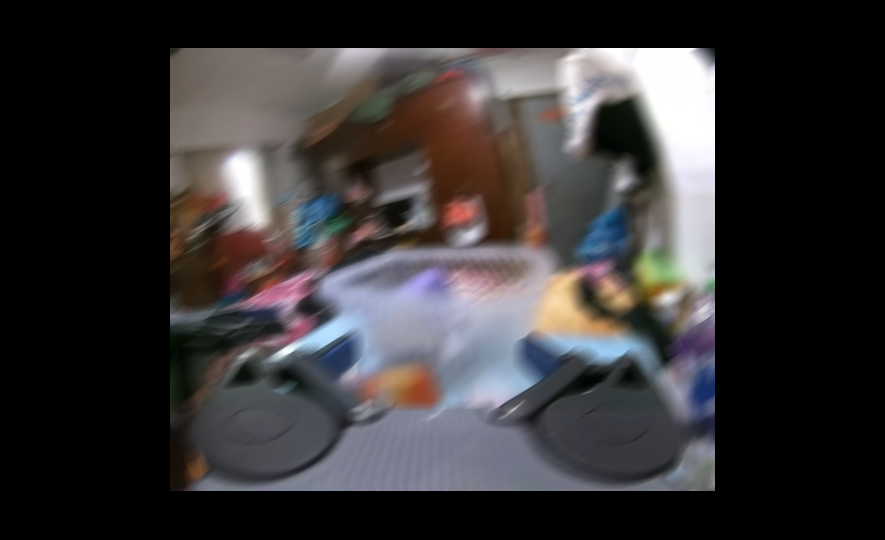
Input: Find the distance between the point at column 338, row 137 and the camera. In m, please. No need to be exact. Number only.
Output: 2.9
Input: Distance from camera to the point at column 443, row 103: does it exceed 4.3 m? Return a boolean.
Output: false
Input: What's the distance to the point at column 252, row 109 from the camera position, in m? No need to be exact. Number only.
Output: 2.4
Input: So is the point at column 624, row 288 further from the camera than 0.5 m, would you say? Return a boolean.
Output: true
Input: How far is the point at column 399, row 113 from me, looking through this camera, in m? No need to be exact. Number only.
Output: 2.4
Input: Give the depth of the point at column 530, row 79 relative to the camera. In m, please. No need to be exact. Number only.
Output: 2.2
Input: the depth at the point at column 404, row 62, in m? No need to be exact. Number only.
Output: 2.3
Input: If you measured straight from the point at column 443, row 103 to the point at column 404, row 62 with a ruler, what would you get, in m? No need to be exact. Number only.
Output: 0.9
